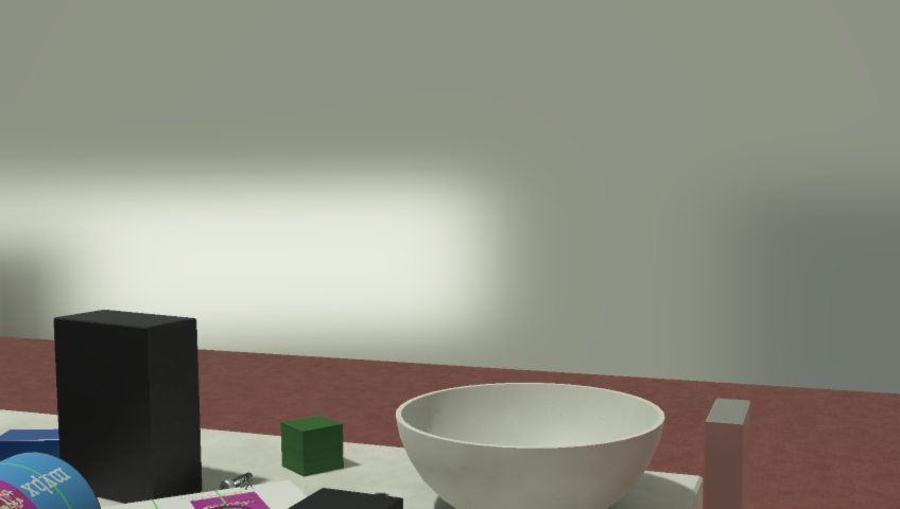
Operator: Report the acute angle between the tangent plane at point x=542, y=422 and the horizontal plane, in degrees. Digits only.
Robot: 64
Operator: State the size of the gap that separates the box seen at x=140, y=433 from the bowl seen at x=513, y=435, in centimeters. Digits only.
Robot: 12.3
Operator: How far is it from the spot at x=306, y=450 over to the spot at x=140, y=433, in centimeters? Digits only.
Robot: 10.8
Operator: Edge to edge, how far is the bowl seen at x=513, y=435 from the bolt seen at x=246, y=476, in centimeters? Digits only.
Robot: 10.9
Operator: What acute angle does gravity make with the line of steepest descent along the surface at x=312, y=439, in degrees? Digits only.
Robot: 0
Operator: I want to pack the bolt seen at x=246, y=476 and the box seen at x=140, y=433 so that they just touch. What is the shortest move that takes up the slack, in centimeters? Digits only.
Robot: 1.3
